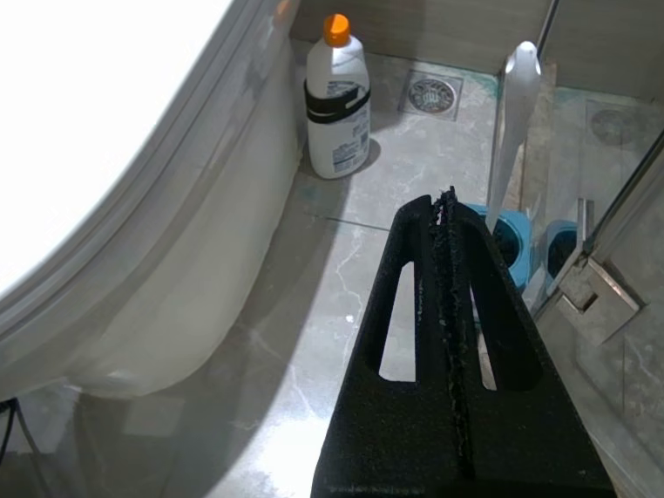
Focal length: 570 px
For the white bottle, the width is 8.5 cm.
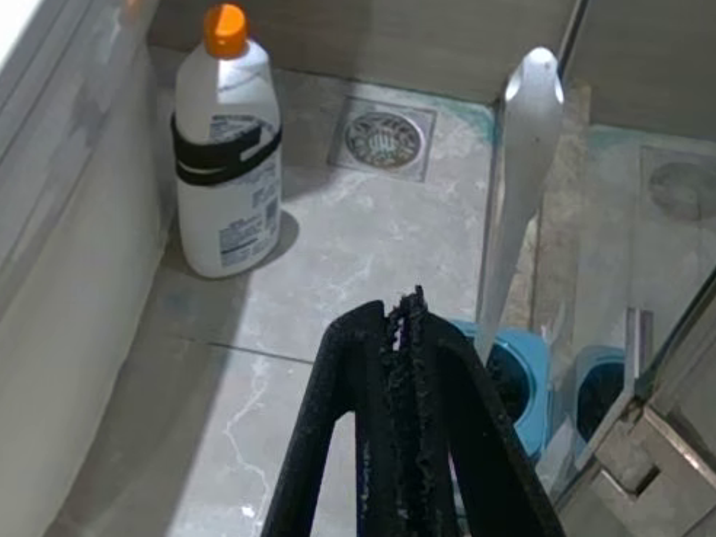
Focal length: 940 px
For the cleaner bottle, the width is 8.4 cm.
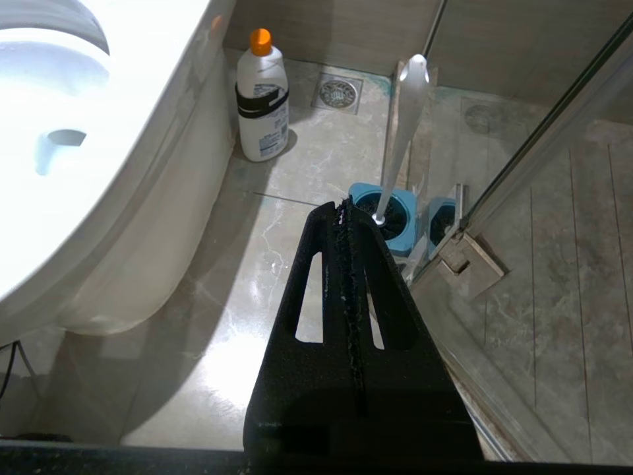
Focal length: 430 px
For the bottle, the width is 8.6 cm.
